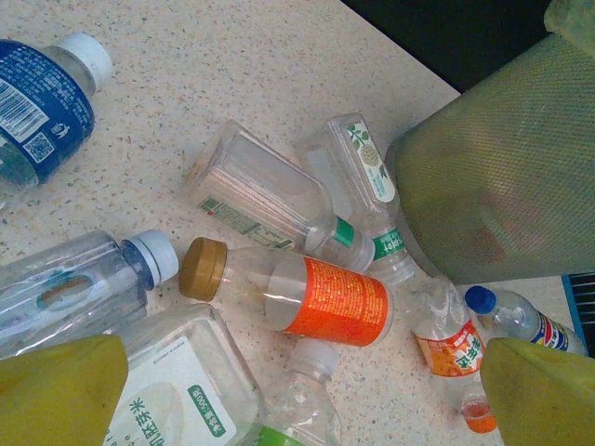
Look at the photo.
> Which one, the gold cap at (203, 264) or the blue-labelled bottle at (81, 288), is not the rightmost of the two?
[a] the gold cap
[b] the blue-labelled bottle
[b]
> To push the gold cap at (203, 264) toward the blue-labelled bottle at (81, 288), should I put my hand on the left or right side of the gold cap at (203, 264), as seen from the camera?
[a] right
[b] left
[a]
